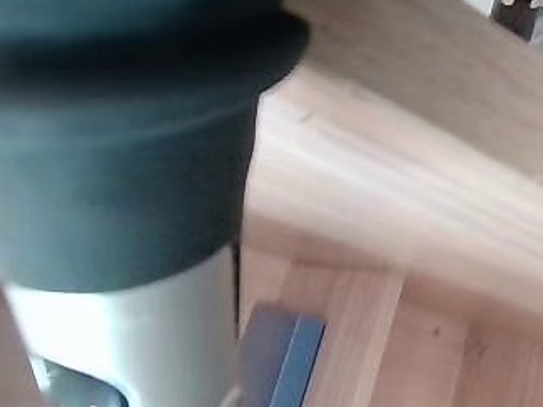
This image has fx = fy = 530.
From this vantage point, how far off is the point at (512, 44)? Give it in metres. 0.096 metres
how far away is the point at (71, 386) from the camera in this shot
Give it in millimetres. 81 millimetres
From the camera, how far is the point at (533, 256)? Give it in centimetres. 15.1 centimetres
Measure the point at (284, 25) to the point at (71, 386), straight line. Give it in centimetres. 6.0 centimetres
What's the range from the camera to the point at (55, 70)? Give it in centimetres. 5.4 centimetres
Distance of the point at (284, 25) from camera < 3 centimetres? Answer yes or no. no
